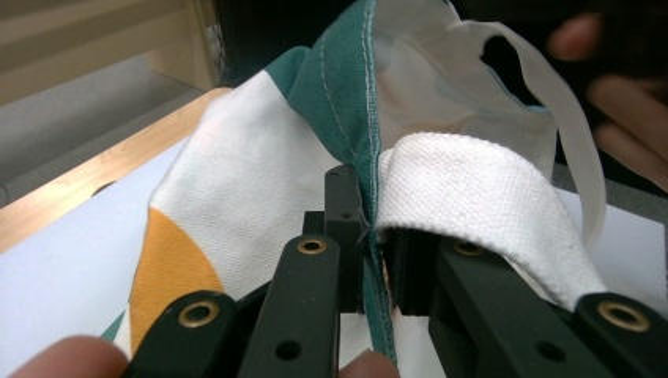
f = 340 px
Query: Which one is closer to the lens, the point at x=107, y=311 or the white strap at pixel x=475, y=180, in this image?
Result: Should be the white strap at pixel x=475, y=180.
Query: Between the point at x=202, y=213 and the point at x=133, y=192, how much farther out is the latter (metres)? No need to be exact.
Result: 0.21 m more distance.
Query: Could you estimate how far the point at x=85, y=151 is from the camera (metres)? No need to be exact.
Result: It's 1.53 m away.
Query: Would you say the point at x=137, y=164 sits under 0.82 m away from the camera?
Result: yes
